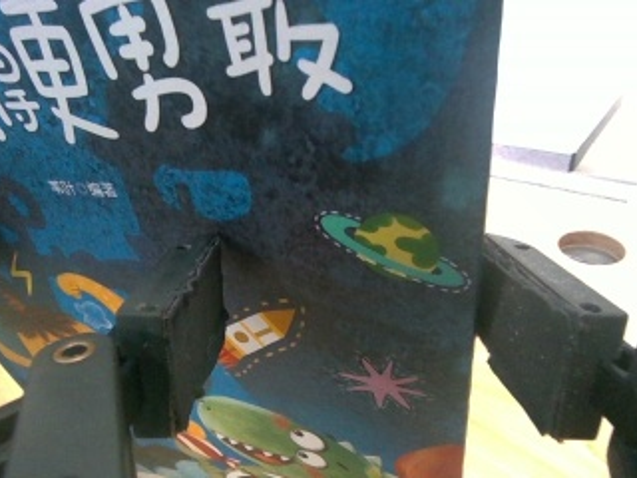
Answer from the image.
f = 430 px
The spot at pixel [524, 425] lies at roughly 24.8 cm from the camera.
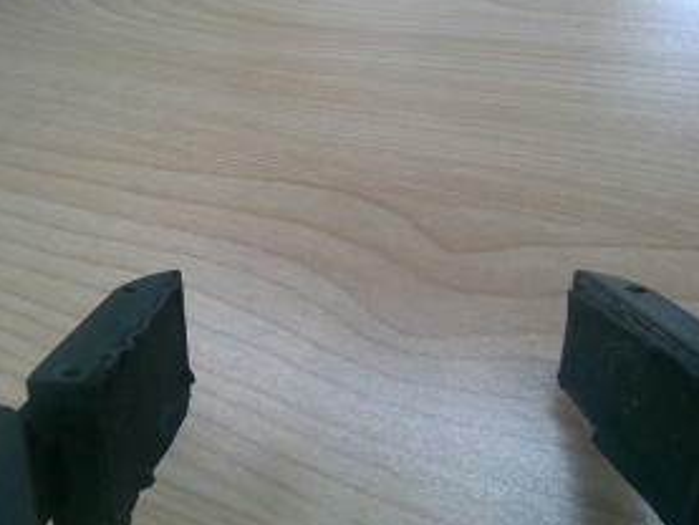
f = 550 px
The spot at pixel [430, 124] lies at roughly 16.4 cm from the camera.
